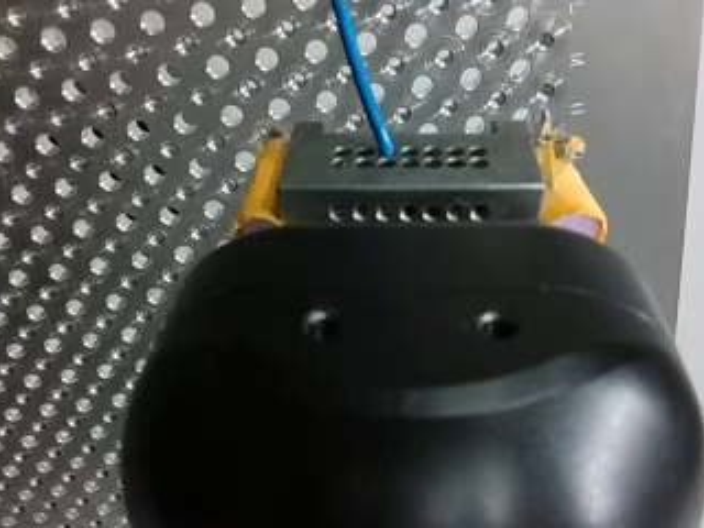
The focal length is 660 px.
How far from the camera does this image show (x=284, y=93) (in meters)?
0.272

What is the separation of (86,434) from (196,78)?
0.199 metres

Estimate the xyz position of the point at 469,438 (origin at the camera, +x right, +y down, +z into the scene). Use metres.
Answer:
(0.011, 0.016, 0.060)

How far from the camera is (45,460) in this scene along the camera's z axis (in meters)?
0.362

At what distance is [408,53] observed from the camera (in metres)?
0.264

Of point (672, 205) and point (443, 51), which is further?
point (672, 205)

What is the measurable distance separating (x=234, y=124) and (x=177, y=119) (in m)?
0.023

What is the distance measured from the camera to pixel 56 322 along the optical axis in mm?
323

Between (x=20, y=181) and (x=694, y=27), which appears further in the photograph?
(x=20, y=181)

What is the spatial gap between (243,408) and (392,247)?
27mm

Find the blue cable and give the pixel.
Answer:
(361, 71)

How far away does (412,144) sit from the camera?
0.113 metres

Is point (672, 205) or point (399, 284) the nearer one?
point (399, 284)

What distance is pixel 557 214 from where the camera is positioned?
0.359 feet

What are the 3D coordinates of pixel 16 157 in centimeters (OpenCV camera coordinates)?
(-14.1, -4.5, 28.7)

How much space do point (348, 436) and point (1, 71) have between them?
26.8 centimetres

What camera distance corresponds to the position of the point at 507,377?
63 mm

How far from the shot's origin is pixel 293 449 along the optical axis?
62mm
